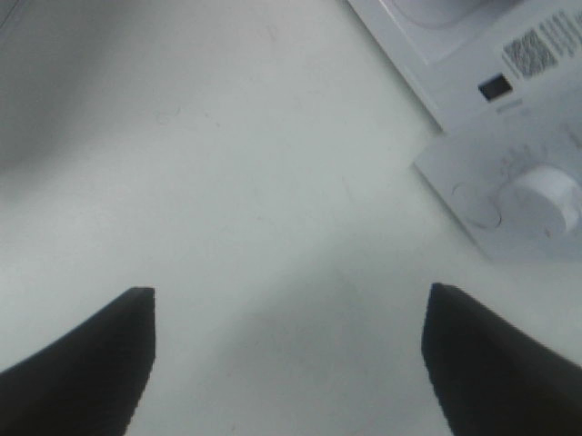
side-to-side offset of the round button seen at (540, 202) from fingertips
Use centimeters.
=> right: 12.9 cm
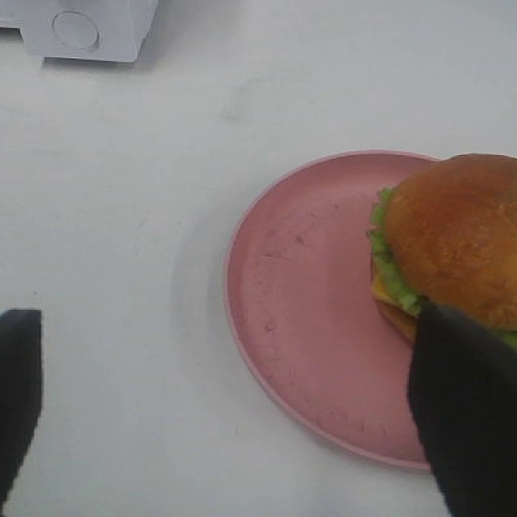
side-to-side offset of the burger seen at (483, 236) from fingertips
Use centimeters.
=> right: 12.4 cm
